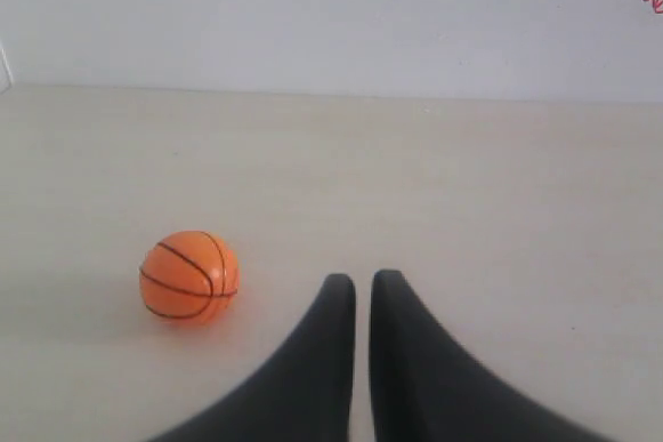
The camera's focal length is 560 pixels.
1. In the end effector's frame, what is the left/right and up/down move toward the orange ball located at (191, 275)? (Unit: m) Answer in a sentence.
It's 0.108 metres left and 0.102 metres down in the gripper's frame.
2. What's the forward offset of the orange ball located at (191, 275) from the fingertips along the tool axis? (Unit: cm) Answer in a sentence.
The approach depth from the fingertips to the orange ball located at (191, 275) is about 20.8 centimetres.
